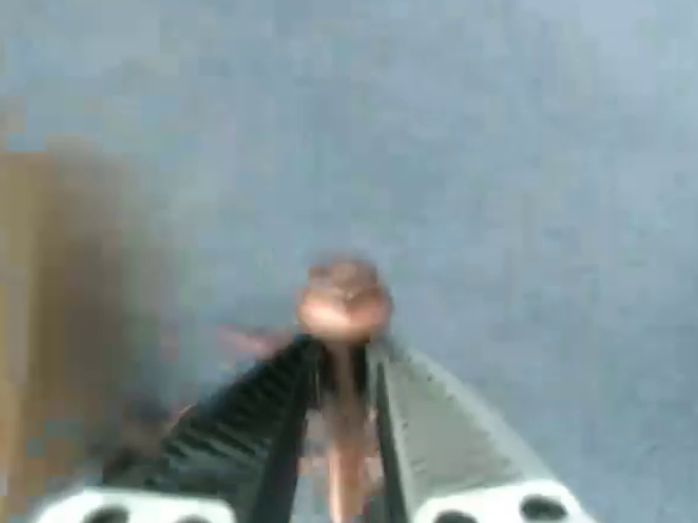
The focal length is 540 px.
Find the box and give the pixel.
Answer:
(17, 340)

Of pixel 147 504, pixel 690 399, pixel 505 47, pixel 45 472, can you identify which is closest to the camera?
pixel 147 504

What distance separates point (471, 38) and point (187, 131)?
9.6cm

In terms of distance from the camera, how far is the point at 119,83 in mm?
180

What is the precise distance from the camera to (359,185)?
17.9 cm

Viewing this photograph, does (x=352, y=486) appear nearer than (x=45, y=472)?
Yes

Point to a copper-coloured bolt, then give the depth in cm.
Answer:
[345, 302], 11.5 cm

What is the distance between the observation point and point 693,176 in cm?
16.4

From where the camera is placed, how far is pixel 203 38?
0.562ft

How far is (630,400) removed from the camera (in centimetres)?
18.6

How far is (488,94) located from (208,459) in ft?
0.428

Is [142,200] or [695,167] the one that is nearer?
[695,167]

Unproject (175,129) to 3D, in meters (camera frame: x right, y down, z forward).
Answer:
(-0.058, -0.045, 0.182)

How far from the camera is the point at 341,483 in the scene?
0.138 metres

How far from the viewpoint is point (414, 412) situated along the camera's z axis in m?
0.099

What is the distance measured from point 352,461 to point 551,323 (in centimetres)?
8.8

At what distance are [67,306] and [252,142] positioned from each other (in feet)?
0.330

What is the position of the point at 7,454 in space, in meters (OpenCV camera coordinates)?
(-0.125, 0.071, 0.197)

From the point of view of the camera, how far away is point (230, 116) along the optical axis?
17.8 centimetres
